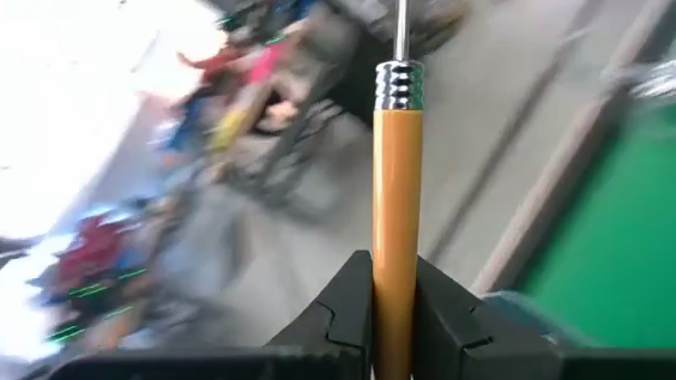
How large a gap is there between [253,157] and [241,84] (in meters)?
0.633

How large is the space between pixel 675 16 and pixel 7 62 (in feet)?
15.026

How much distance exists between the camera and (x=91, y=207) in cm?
397.4

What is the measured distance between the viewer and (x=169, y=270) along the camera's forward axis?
172.00 inches

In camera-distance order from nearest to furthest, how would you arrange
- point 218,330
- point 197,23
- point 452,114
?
point 452,114, point 218,330, point 197,23

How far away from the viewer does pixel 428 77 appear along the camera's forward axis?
2.577 m

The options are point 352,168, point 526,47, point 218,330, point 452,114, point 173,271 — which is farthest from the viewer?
point 173,271

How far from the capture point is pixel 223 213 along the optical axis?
4432 mm

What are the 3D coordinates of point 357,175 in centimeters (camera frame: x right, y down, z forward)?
(13.8, -9.7, 267.7)

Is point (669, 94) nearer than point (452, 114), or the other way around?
point (669, 94)

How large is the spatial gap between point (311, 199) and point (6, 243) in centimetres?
278.3

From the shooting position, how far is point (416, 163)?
7.8 cm

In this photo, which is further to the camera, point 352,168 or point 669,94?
point 352,168

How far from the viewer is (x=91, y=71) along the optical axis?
11.982 ft

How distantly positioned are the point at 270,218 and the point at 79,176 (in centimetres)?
189.1

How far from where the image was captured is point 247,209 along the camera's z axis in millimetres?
4533

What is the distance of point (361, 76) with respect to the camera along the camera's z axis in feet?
7.494

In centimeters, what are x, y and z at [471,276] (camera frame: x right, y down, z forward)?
(52.1, 33.6, 148.3)

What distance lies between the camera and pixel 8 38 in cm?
344.2

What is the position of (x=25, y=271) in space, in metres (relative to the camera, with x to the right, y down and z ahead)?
(-2.750, 0.720, 3.462)

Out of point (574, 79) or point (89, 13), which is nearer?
point (574, 79)

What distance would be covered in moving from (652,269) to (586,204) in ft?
0.255

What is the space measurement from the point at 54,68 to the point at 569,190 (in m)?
4.381
